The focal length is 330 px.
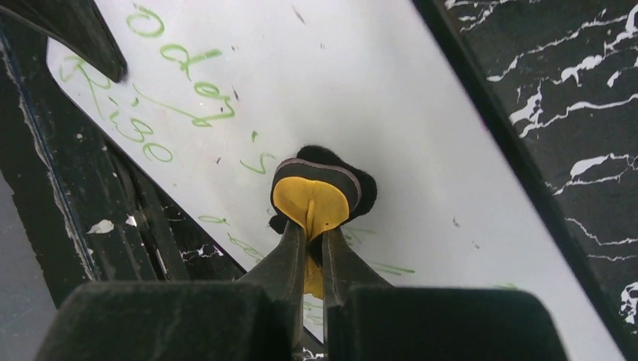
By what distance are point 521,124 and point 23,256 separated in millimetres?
478

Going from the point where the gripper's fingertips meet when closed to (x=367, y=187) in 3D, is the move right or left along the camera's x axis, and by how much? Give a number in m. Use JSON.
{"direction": "right", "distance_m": 0.027}

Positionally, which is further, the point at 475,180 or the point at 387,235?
the point at 387,235

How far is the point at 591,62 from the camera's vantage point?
23.6 cm

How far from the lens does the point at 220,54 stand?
0.12 m

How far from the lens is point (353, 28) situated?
96 mm

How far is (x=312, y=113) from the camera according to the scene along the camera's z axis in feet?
0.40

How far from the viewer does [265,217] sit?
0.606ft

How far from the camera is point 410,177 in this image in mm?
121

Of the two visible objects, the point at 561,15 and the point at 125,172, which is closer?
the point at 561,15

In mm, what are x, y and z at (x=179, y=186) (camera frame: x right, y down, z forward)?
(-90, 2, 208)

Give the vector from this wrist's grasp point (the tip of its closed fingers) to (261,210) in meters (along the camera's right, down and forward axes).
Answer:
(-0.024, -0.003, 0.032)

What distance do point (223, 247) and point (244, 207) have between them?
66 millimetres

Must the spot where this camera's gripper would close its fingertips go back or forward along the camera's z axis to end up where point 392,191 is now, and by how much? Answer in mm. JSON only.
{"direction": "back", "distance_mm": 21}

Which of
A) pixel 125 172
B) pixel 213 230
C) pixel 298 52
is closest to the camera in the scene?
pixel 298 52

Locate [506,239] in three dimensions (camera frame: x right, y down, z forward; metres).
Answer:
(0.069, 0.021, 0.119)

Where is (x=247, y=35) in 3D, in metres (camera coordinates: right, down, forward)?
(-0.025, -0.052, 0.113)

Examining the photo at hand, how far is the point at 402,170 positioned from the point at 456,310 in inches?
3.56

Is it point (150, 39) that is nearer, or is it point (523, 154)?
point (150, 39)

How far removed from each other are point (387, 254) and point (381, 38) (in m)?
0.10

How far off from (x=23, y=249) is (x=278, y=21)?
38.4 centimetres

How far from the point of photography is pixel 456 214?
12.2cm

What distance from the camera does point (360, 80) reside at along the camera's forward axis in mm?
105

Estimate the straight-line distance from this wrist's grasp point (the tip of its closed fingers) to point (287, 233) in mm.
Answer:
29

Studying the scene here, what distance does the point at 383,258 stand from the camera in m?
0.16

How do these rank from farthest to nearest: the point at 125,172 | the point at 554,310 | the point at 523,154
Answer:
the point at 125,172
the point at 523,154
the point at 554,310

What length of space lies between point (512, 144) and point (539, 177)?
0.107 ft
